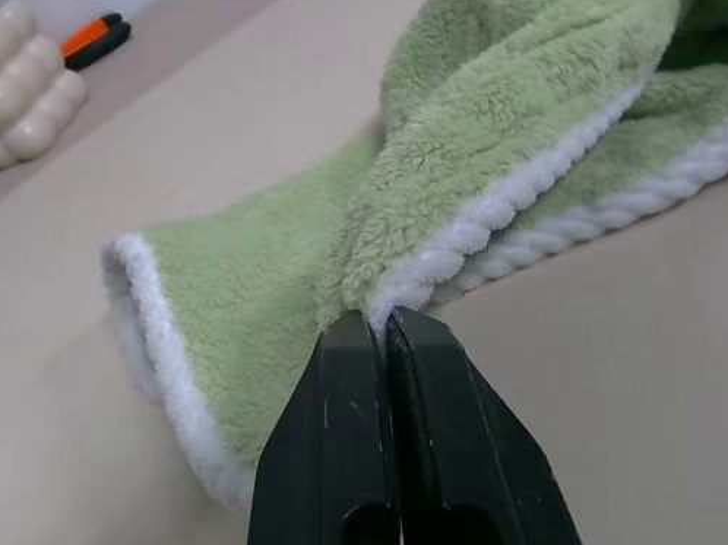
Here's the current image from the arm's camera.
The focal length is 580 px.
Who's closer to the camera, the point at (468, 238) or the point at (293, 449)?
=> The point at (293, 449).
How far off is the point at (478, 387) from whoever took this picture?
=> 7.3 centimeters.
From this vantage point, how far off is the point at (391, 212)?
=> 11.0 centimeters.
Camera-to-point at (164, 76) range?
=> 36.7 centimeters.
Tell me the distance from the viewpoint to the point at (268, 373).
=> 13.2 centimeters.
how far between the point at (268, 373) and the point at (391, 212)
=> 4.9 centimeters.
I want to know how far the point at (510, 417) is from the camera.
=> 7.0 centimeters.
